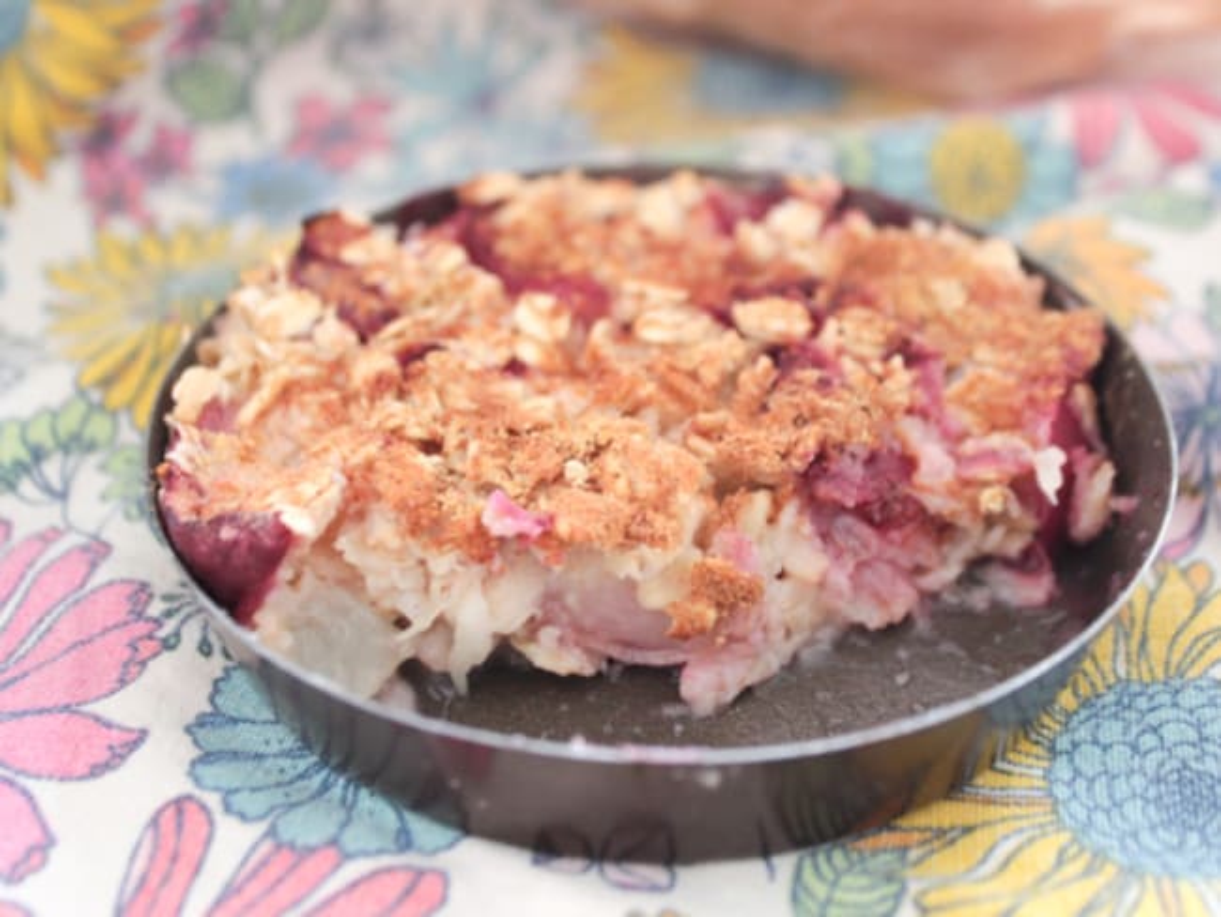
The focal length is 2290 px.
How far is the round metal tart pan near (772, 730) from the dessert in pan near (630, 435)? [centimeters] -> Straight line: 4.0 centimeters.
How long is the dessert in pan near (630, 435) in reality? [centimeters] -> 11.9 centimeters end to end.
